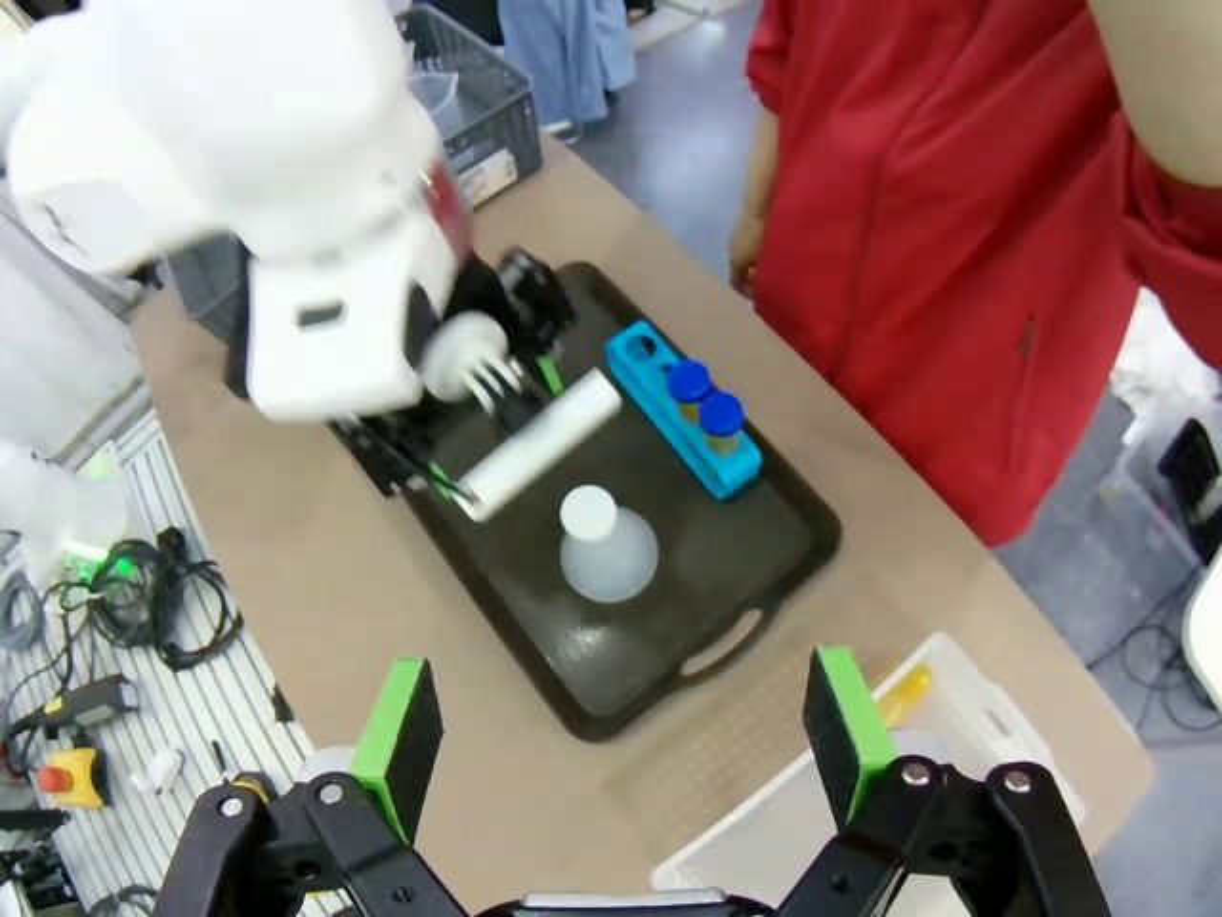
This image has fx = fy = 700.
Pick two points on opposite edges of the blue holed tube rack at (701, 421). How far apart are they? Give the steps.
Real size ≈ 17.4 cm
Opposite edges: (627, 329), (751, 479)
Size in the image = √((751 - 627)² + (479 - 329)²) = 195 px
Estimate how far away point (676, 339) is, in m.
0.675
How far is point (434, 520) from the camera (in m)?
0.621
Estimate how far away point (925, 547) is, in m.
0.577
